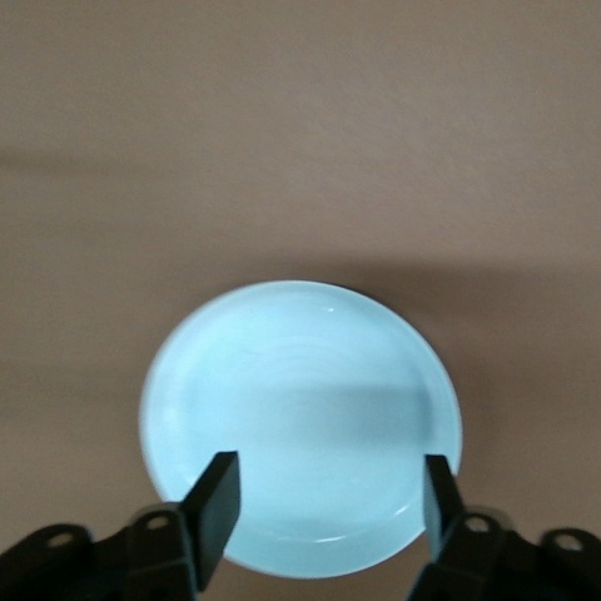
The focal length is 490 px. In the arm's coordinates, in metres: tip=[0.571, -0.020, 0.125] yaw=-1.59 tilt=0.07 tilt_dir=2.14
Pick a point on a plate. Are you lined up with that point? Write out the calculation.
Plate: at (301, 413)
Where the gripper would land: (358, 370)
Gap right in the image ≈ -0.035 m
Gap up in the image ≈ -0.029 m
Image right, in the arm's axes = (cos(yaw), sin(yaw)) = (cos(-1.59), sin(-1.59)) = (-0.019, -1.000)
Image up, in the arm's axes = (-sin(yaw), cos(yaw)) = (1.000, -0.019)
Move = gap right · image right + gap up · image up = -0.035 · (-0.019, -1.000) + (-0.029) · (1.000, -0.019) = (-0.028, 0.036) m
Target = tip + move = (0.571, -0.020) + (-0.028, 0.036) = (0.543, 0.016) m
Distance to move = √((-0.028)² + 0.036²) = 0.046 m
Lined up (within 0.02 m)? 0.046 ≥ 0.02, so no
